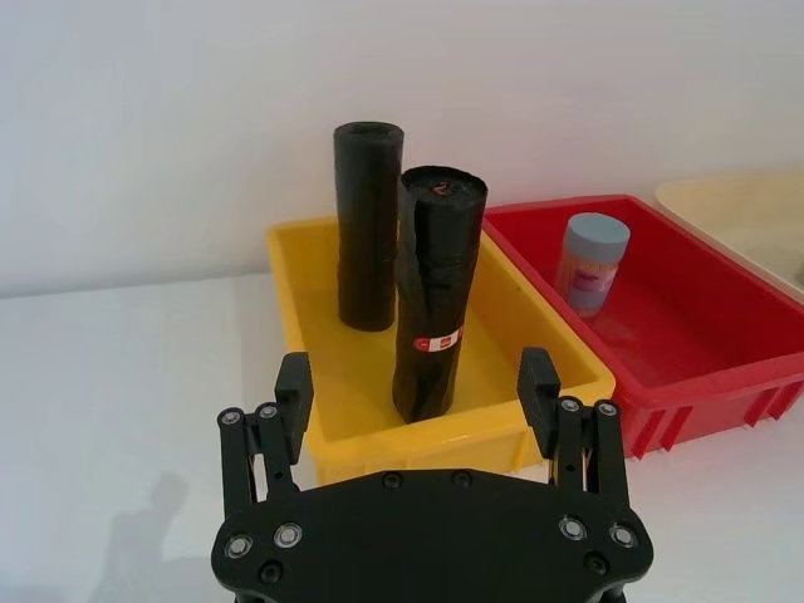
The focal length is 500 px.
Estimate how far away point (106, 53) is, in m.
0.35
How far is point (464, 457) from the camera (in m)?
0.26
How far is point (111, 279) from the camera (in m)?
0.46
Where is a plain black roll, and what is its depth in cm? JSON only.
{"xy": [366, 225], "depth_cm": 35.8}
